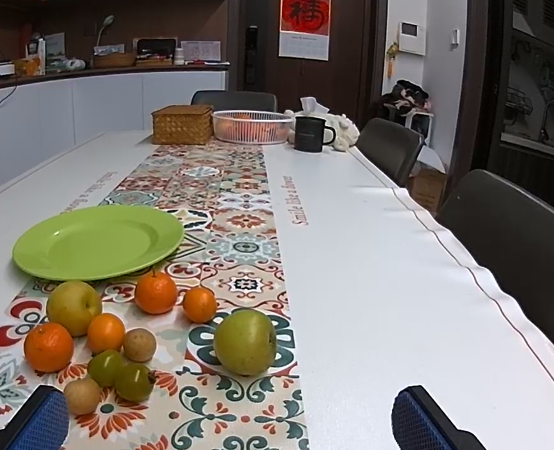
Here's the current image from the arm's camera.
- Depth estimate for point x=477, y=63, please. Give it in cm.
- 175.1 centimeters
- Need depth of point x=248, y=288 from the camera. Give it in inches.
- 16.1 inches
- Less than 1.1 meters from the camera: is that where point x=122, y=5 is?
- Nope
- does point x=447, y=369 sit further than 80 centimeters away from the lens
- Nope
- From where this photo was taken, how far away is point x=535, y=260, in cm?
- 45.5 centimeters
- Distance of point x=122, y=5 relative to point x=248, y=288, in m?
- 2.396 meters
